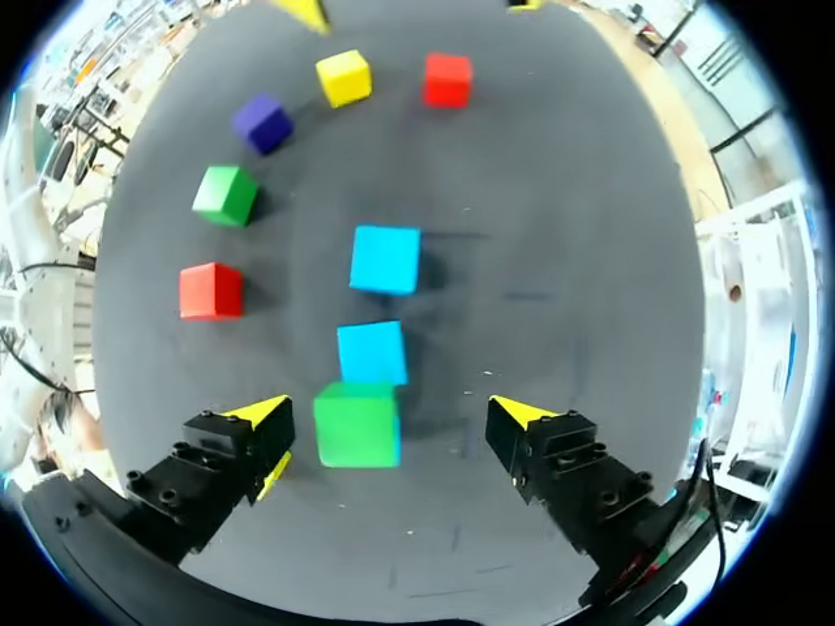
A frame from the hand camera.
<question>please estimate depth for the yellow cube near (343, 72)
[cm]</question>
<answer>13.5 centimetres</answer>
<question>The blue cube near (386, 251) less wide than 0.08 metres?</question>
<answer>Yep</answer>
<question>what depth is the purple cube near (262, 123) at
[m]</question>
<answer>0.136 metres</answer>
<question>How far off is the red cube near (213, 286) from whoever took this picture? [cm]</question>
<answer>12.8 centimetres</answer>
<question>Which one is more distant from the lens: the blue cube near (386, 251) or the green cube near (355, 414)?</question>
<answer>The blue cube</answer>
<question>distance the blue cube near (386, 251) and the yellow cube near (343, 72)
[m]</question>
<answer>0.136 metres</answer>
